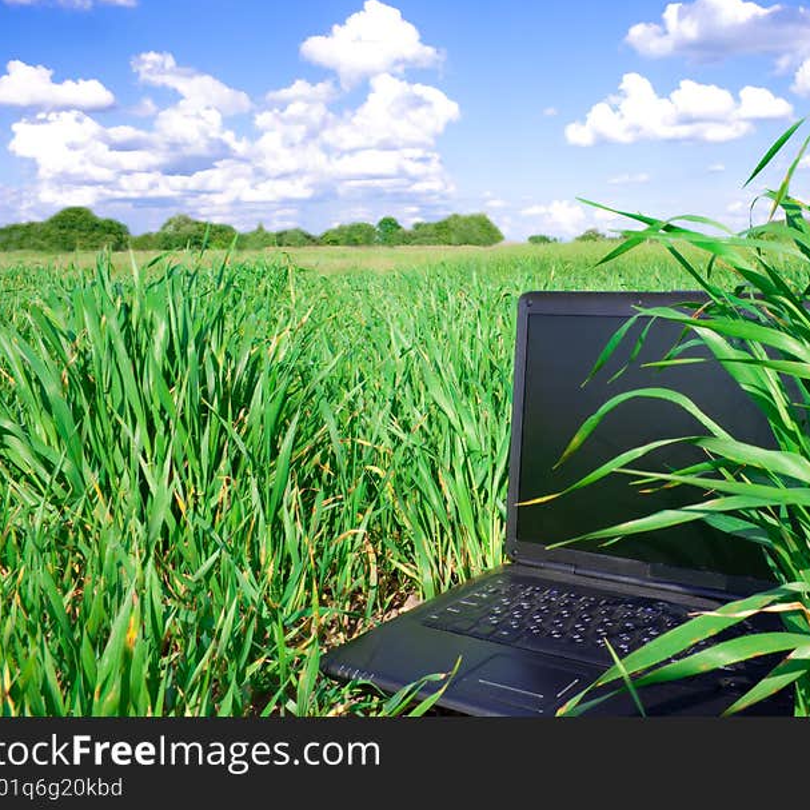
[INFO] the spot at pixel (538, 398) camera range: 105.6 cm.
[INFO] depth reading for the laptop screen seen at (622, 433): 100.7 cm.
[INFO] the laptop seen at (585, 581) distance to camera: 100.6 cm.
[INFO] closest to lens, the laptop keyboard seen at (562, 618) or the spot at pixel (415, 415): The laptop keyboard seen at (562, 618).
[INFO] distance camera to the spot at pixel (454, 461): 124.1 cm.
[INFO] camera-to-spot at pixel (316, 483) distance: 126.8 cm.
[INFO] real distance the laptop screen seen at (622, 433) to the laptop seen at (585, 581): 13.7 cm.
